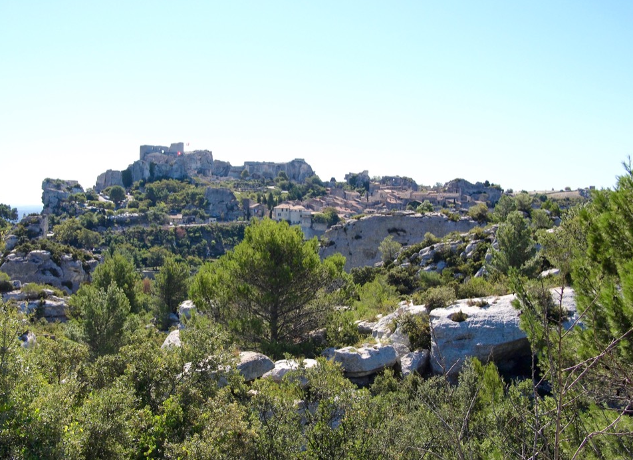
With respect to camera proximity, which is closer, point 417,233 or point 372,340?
point 372,340

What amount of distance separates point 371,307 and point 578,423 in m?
13.2

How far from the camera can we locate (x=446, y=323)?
13.3m

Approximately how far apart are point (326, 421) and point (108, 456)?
291 cm

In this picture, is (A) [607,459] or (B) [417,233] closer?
(A) [607,459]

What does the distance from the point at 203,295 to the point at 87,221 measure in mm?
67536

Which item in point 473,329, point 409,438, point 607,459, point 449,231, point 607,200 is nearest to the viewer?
point 607,459

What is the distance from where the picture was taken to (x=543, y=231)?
18622 millimetres

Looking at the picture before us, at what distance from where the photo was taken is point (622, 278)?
19.9ft

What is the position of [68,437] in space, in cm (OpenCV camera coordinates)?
(-290, 243, 559)

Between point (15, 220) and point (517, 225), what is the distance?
257 feet

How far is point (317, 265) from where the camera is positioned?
14.8 m

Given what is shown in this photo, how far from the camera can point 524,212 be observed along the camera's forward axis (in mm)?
34895

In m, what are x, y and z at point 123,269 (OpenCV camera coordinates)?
(-10.76, 2.19, 26.58)

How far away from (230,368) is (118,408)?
2507mm

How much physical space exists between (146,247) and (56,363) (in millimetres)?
62047

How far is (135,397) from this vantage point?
298 inches

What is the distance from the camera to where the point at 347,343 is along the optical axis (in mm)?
13855

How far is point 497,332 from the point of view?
1272 centimetres

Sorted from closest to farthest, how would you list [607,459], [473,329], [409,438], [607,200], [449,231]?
1. [607,459]
2. [409,438]
3. [607,200]
4. [473,329]
5. [449,231]

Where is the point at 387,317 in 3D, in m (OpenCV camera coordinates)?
(2.32, 2.87, 15.61)

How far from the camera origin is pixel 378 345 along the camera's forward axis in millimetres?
12895
